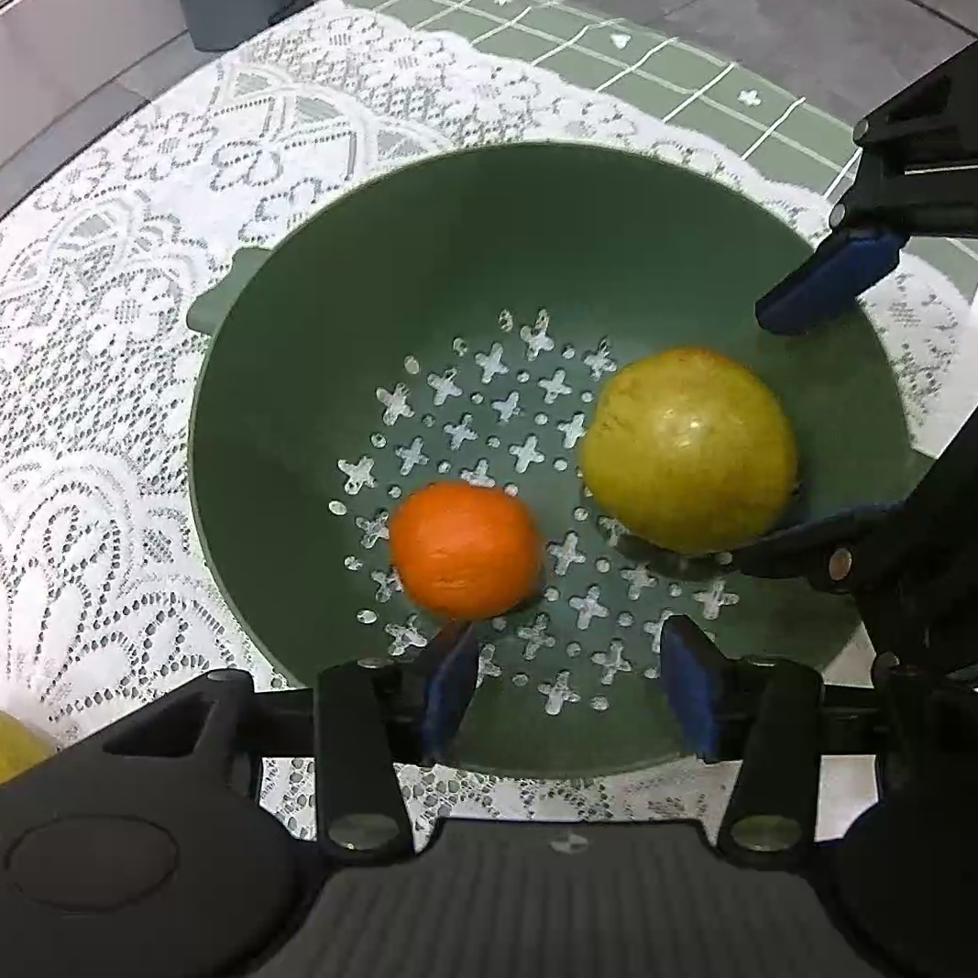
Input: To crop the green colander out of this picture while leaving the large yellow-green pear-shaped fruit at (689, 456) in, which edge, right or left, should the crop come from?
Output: Left
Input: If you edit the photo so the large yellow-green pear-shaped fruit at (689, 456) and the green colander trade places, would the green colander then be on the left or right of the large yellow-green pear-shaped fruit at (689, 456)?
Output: Right
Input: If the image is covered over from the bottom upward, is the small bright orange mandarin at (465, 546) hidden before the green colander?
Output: Yes
